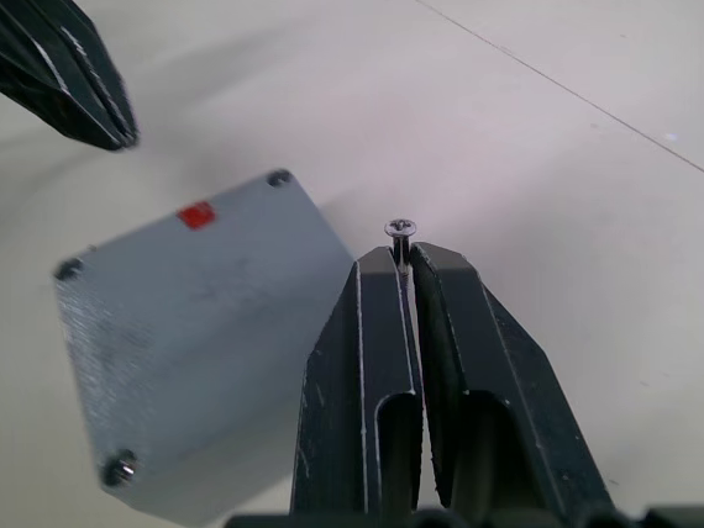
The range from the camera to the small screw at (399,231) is 11 centimeters.
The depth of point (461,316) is 7 centimeters.
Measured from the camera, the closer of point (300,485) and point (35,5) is point (300,485).
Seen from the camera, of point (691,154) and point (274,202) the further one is point (691,154).
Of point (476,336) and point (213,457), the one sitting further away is point (213,457).
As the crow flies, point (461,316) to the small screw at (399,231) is 5 centimeters.
